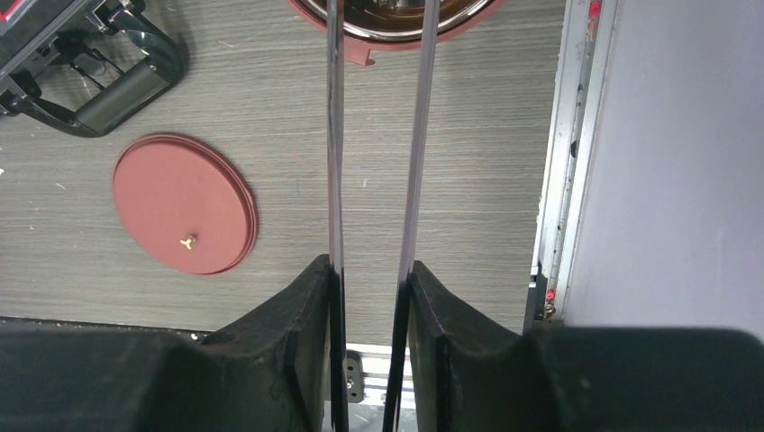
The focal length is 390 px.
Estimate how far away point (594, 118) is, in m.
0.307
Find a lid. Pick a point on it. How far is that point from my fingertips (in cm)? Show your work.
Where the fingertips would meet: pixel (369, 268), depth ~ 14.9 cm
Lid: pixel (184, 200), depth ~ 35.2 cm
Forward = object depth - fingertip depth = 35.2 - 14.9 = 20.3 cm
Right of the fingertips ~ -17.2 cm
Down from the fingertips ~ -3.7 cm
Total distance = sqrt(forward**2 + right**2 + down**2) = sqrt(20.3**2 + (-17.2)**2 + (-3.7)**2) = 26.9 cm
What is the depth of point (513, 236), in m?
0.330
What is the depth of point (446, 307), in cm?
9.3
